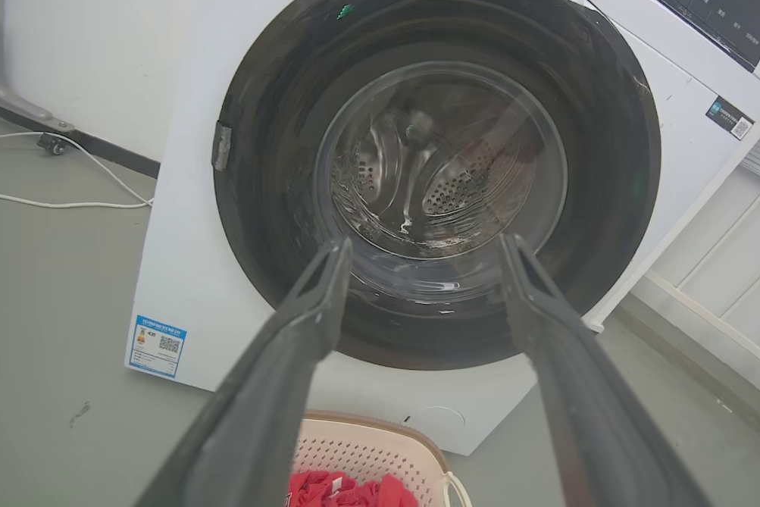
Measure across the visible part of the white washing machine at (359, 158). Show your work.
Actual size ≈ 62.0 cm
Opposite edges: (171, 121), (680, 223)
Size in the image = sqrt((680 - 171)^2 + (223 - 121)^2) = 519 px
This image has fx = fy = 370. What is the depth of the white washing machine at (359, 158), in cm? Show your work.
Distance = focal length * actual size / size in the image = 370 * 62.0 / 519 = 44.2 cm
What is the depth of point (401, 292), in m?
0.52
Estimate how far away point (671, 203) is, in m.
0.47
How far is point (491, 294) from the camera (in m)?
0.50
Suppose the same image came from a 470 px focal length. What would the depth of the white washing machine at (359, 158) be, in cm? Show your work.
Distance = focal length * actual size / size in the image = 470 * 62.0 / 519 = 56.1 cm
